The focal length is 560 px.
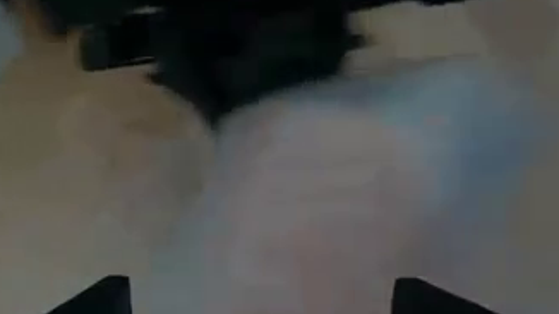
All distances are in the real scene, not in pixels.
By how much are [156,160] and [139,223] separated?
0.138ft

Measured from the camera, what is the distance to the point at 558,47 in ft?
1.066

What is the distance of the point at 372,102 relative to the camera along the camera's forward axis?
325 mm

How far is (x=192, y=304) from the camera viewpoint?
27.6 cm

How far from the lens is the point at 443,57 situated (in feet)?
1.095

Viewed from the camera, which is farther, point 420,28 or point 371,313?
point 420,28

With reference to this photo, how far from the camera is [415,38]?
0.345m

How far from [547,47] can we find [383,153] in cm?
10.8

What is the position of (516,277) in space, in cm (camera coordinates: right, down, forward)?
(10.6, 5.5, 26.1)

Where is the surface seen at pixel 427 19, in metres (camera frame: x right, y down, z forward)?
(0.086, -0.081, 0.351)

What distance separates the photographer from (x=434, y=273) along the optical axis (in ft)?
0.878

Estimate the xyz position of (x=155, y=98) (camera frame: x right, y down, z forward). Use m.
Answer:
(-0.081, -0.037, 0.355)

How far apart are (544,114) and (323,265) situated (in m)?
0.138

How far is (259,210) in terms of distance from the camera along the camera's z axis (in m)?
0.300

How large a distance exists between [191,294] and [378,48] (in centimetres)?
18.1

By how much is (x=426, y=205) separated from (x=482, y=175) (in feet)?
0.103

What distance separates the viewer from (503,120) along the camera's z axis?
306mm

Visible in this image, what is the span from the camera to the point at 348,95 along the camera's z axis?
33.1 centimetres

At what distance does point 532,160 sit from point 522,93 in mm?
41
